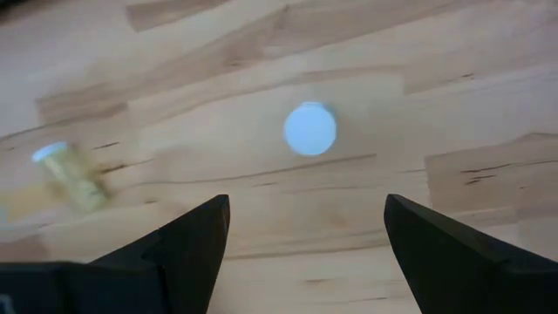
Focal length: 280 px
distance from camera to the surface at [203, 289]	8.2 centimetres.
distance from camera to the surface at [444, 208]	19.6 centimetres.
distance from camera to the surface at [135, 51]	21.7 centimetres.
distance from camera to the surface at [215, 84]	21.0 centimetres.
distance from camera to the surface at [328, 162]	20.6 centimetres.
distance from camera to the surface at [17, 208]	27.7 centimetres.
